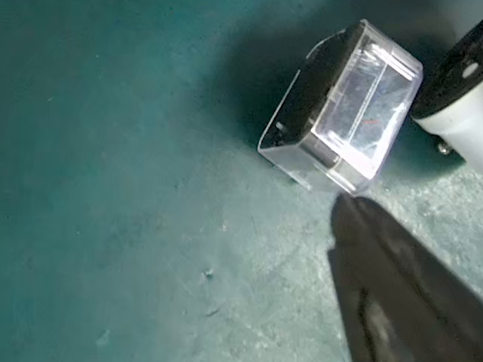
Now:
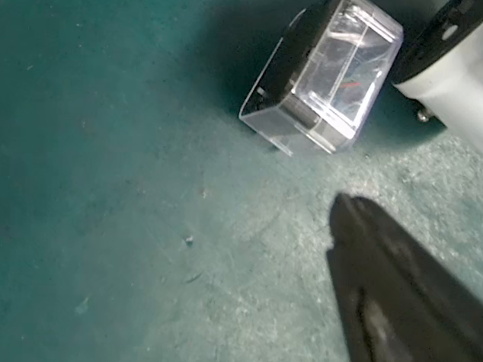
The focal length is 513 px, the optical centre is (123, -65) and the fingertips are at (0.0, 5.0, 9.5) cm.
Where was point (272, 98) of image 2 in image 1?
[291, 135]
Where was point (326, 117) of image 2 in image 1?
[345, 157]
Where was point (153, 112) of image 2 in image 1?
[172, 144]
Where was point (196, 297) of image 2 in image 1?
[216, 331]
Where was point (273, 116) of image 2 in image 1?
[292, 152]
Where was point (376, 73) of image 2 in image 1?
[396, 109]
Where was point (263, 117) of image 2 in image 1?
[282, 153]
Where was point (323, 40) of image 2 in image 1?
[342, 79]
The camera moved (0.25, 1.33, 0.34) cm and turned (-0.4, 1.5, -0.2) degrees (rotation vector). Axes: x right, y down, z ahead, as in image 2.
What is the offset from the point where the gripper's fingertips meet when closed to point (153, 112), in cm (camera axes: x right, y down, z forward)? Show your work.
Match in image 1: (172, 144)
Lens distortion: small, but non-square pixels can throw off triangulation
Depth ≈ 23.8 cm
Right of the camera ≈ 1.4 cm
Down from the camera ≈ 7.7 cm
Offset = (right, down, depth) − fingertips = (1.4, 7.7, 23.8) − (0.0, 5.0, 9.5) = (1.4, 2.7, 14.3) cm
Would the fingertips close on that exact spot? no
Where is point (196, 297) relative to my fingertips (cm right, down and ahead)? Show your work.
Match in image 1: (216, 331)
Lens distortion: small
Without the rotation = (216, 331) rotated by (0.4, -1.5, 0.2) degrees = (200, 324)
Parallax in y = 324 − 297 = 27 px
Pixels from centre = 324 − (-65) = 389 px
Depth = (focal length × move down − pixels from centre × move ahead) ÷ parallax = (513 × 1.33 − 389 × 0.34) ÷ 27 = (682.29 − 132.26) ÷ 27 = 550.03 ÷ 27 = 20.4 cm
Right of the camera ≈ 2.9 cm
Down from the camera ≈ 13.5 cm
Offset = (right, down, depth) − fingertips = (2.9, 13.5, 20.4) − (0.0, 5.0, 9.5) = (2.9, 8.5, 10.9) cm
Would the fingertips close on that exact spot? no
